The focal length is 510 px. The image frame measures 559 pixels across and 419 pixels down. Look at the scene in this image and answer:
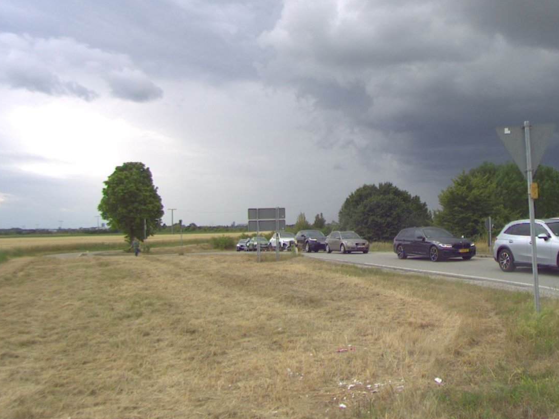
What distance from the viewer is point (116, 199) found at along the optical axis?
48021mm

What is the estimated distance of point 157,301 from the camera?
12424 millimetres

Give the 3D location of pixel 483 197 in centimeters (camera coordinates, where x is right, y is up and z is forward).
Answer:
(1715, 99, 4120)

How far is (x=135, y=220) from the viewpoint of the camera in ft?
161

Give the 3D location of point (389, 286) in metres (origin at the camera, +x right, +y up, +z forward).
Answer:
(2.87, -1.92, 13.02)

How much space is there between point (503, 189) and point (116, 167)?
3633 cm

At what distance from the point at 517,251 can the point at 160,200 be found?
136ft

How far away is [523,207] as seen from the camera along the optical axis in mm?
44867

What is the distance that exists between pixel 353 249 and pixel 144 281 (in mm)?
16654

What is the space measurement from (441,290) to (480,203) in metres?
33.4

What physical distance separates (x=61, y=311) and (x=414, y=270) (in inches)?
450

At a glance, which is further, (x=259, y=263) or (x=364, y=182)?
(x=364, y=182)

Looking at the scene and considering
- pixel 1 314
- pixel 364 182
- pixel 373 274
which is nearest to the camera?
pixel 1 314

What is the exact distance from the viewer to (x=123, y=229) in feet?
168

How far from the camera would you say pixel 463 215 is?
41774 mm

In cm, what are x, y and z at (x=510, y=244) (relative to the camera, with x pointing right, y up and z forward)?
(725, -106, 1533)

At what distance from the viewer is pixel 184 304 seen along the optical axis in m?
11.9

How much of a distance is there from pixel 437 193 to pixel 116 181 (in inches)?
1143

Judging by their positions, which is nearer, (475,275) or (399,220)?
(475,275)

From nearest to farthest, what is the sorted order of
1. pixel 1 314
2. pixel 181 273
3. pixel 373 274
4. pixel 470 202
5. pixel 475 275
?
pixel 1 314 → pixel 475 275 → pixel 373 274 → pixel 181 273 → pixel 470 202

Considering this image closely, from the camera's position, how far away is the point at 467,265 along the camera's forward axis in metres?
17.9

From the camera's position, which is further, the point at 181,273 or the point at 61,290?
the point at 181,273

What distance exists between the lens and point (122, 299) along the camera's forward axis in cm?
1318
